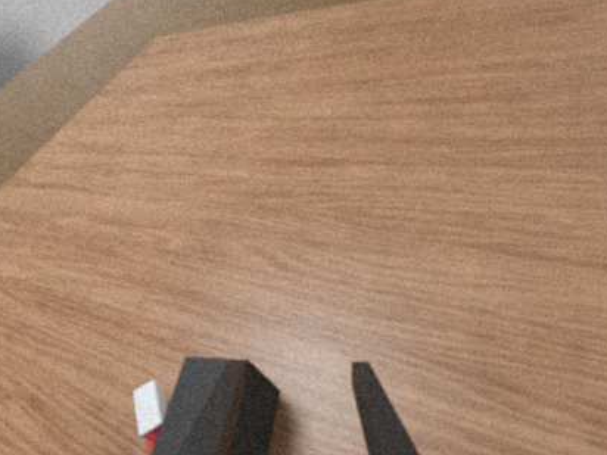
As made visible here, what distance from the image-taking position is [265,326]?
319 mm

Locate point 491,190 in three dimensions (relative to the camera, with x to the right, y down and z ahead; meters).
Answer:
(0.150, -0.029, 0.330)

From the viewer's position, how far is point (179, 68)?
27.84 inches

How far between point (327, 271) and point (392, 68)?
0.287 m

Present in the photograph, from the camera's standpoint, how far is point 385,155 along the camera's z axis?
39.7 cm

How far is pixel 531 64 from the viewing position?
0.412m

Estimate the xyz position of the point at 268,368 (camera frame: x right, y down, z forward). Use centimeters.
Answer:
(-2.5, 10.1, 29.6)

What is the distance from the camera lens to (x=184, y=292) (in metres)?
0.369

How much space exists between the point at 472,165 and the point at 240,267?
8.62 inches

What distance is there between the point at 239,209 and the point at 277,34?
38.3 cm

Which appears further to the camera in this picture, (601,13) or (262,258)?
(601,13)

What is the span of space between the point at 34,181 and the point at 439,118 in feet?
1.896

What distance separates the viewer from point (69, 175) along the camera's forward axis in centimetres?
58.6

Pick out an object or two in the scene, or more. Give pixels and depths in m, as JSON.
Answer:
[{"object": "plug", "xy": [151, 411], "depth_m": 0.288}, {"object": "box", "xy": [246, 435], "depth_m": 0.236}]

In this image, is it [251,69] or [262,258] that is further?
[251,69]

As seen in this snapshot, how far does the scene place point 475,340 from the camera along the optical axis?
0.262 metres

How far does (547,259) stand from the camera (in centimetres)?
28.0
